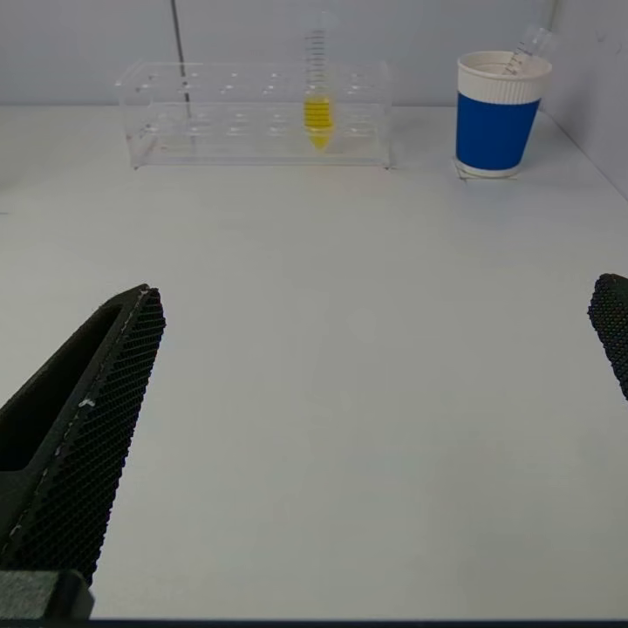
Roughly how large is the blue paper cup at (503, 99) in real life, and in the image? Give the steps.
True size: about 10.9 cm
Opposite edges: (502, 176), (505, 52)
Size in pixels = sqrt((505 - 502)^2 + (176 - 52)^2) = 124 px
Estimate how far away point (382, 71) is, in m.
0.585
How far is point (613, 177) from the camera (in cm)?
49.7
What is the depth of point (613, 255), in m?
0.406
